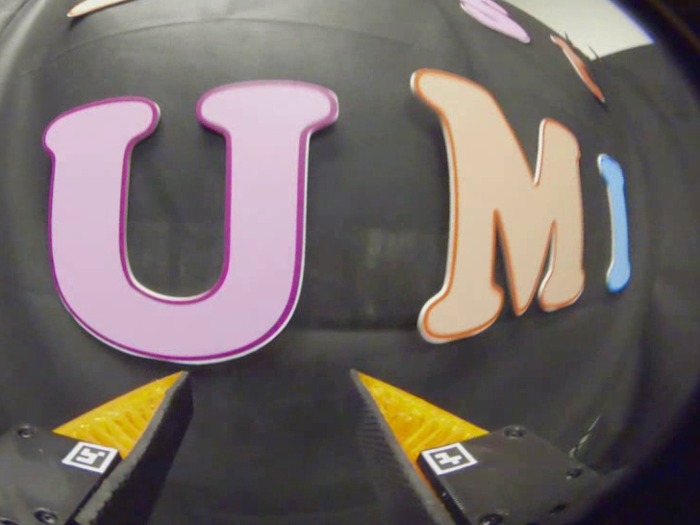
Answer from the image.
How far is the spot at (x=129, y=76) from where the picture was taken? (in mm) Leave out the unit.

226

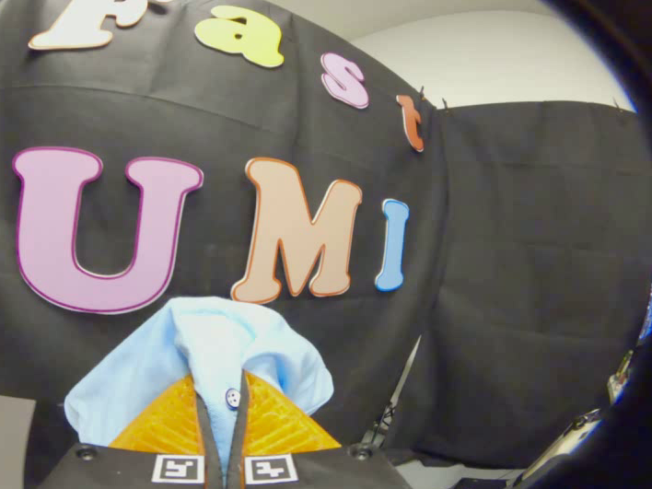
How far is the spot at (x=394, y=63) from where the picture was taken? (in mm) Leave out the unit.

1356

